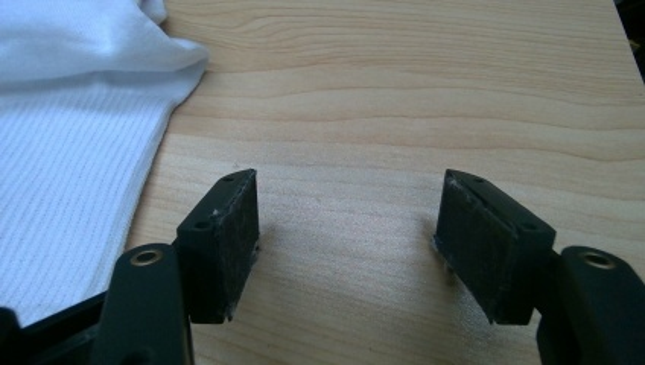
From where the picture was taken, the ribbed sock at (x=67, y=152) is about 0.120 m away.
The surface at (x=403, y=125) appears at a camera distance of 0.128 m.
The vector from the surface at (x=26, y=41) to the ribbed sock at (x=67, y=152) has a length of 0.040 m.
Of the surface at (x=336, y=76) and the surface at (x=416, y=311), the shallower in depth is the surface at (x=416, y=311).
